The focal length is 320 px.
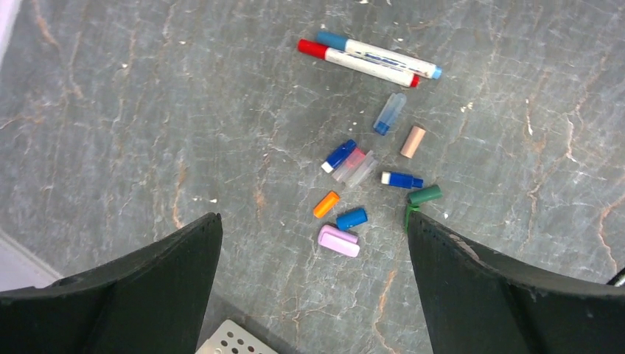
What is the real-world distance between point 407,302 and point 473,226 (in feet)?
0.357

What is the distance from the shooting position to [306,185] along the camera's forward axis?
13.65 inches

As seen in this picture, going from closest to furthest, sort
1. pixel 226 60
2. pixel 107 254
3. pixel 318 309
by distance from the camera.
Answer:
pixel 226 60
pixel 318 309
pixel 107 254

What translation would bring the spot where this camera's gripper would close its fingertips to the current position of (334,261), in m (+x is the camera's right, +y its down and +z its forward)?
(0.021, 0.075, 0.207)

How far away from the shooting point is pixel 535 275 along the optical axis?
0.250ft

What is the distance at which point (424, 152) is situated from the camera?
31.7 centimetres

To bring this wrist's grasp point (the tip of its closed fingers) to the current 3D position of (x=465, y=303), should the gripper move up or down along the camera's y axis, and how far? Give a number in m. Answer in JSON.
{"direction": "down", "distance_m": 0.017}

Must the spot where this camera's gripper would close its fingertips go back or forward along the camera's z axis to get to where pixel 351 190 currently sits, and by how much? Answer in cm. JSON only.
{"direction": "forward", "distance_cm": 18.9}

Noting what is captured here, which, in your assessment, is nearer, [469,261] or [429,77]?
[469,261]

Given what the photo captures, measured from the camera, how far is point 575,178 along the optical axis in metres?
0.295

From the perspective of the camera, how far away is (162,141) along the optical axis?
14.59 inches

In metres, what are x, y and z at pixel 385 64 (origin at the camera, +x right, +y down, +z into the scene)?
(0.065, -0.107, 0.301)

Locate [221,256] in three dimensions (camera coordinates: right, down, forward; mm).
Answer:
(-116, 94, 383)

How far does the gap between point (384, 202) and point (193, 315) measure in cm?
24.9

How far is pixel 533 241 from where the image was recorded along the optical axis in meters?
0.312

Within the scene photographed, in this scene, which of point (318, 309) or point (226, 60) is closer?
point (226, 60)

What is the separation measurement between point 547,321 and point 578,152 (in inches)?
12.19

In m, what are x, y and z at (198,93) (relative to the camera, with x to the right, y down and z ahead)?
(-0.132, -0.094, 0.351)

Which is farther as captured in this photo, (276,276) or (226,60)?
(276,276)

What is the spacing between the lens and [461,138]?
30.8cm

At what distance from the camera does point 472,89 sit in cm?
29.8

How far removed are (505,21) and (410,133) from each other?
0.419 ft

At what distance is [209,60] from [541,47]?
0.322 metres

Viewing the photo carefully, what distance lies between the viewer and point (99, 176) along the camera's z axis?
0.396 metres

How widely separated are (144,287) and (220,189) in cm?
29.3

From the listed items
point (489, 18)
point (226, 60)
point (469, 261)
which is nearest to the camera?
point (469, 261)

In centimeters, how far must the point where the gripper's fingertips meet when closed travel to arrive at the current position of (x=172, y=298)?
7.0
